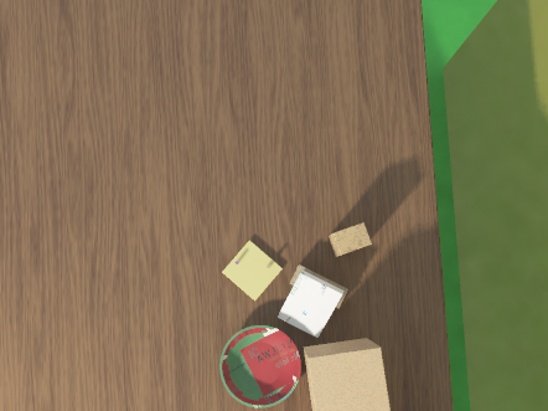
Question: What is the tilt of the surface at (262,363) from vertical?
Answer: 90°

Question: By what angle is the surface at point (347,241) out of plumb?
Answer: 90°

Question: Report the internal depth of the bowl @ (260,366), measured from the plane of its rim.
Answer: 2.8 centimetres

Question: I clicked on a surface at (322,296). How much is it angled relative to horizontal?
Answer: 38°

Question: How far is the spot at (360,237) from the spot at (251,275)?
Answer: 17.5 centimetres

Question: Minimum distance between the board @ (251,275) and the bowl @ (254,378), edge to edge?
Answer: 4.0 centimetres

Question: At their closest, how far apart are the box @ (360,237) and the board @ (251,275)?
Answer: 7.8 centimetres

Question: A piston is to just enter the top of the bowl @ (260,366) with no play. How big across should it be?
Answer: 10.6 centimetres

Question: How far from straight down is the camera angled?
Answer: 5°

